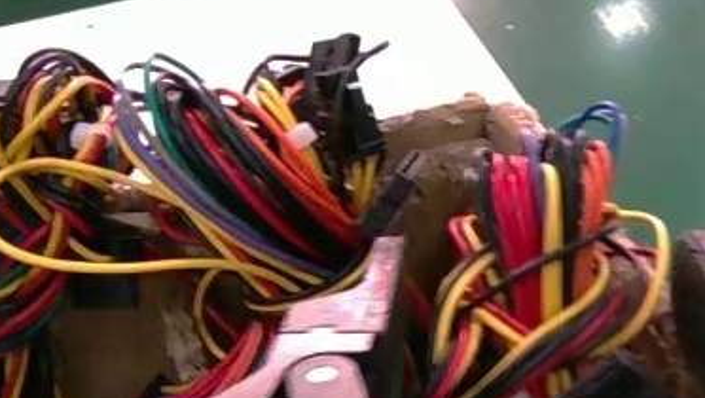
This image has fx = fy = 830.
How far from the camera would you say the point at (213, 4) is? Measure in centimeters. 89.1 cm.
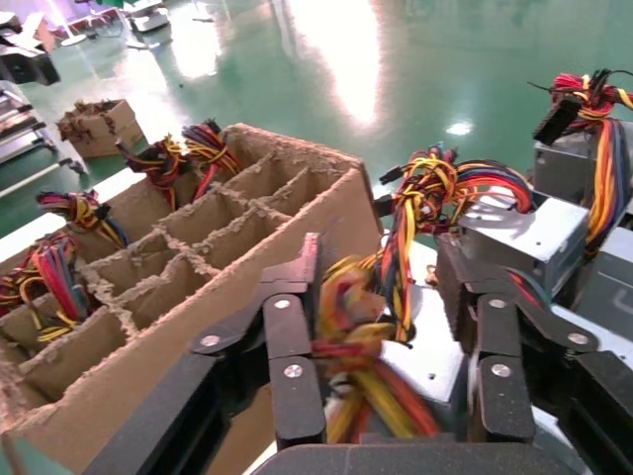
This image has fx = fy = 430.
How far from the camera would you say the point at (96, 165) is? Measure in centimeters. 322.8 cm.
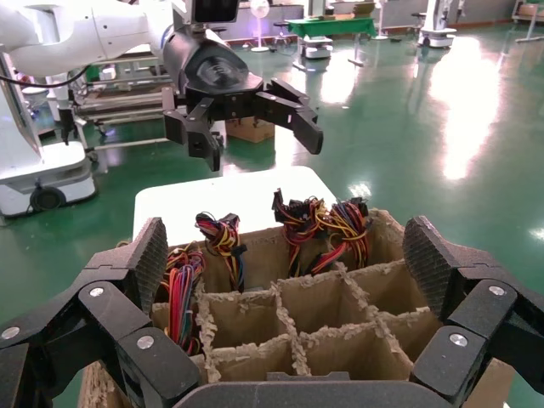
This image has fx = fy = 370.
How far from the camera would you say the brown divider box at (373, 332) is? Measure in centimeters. 39.9 cm.
